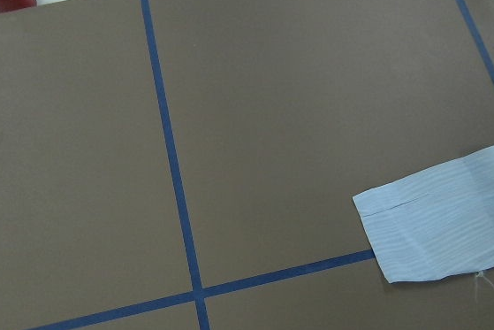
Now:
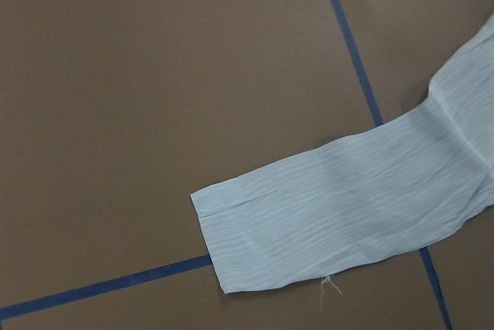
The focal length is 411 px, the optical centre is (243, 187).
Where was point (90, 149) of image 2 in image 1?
[267, 158]
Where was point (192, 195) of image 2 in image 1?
[354, 197]
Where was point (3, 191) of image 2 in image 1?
[200, 192]
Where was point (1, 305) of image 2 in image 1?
[203, 286]
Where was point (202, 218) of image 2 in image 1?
[365, 217]
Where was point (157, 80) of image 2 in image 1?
[318, 99]
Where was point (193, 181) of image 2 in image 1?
[355, 185]
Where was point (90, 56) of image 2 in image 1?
[262, 81]
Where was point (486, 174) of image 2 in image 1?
out of view
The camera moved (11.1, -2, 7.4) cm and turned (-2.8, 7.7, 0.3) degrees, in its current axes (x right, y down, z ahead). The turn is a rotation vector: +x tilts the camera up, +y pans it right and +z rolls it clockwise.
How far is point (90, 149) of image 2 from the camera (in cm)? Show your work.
Match in image 1: (267, 158)
Lens distortion: small
With the camera's turn undone = (267, 158) rotated by (2.8, -7.7, -0.3) degrees = (211, 138)
Disparity in x = 211 − 90 = 121 px
Pixels from centre = 211 − 243 = -32 px
Depth = (focal length × move right − pixels from centre × move ahead) ÷ disparity = (411 × 11.1 − (-32) × 7.4) ÷ 121 = (4562.1 − (-236.8)) ÷ 121 = 4798.9 ÷ 121 = 39.7 cm
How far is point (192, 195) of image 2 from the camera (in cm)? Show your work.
Match in image 1: (354, 197)
Lens distortion: small
With the camera's turn undone = (354, 197) rotated by (2.8, -7.7, -0.3) degrees = (296, 176)
Disparity in x = 296 − 192 = 104 px
Pixels from centre = 296 − 243 = 53 px
Depth = (focal length × move right − pixels from centre × move ahead) ÷ disparity = (411 × 11.1 − 53 × 7.4) ÷ 104 = (4562.1 − 392.2) ÷ 104 = 4169.9 ÷ 104 = 40.1 cm
